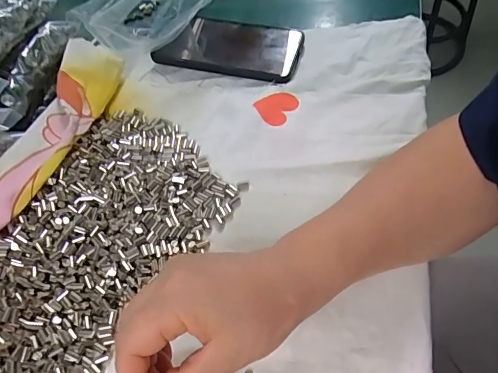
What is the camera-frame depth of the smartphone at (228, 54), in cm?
45.3
